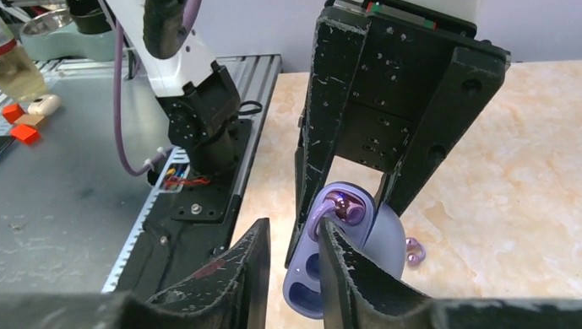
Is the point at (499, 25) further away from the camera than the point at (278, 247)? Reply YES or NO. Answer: YES
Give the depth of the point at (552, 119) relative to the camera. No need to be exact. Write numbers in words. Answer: five hundred four millimetres
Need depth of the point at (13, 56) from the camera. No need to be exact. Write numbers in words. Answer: six hundred ninety-five millimetres
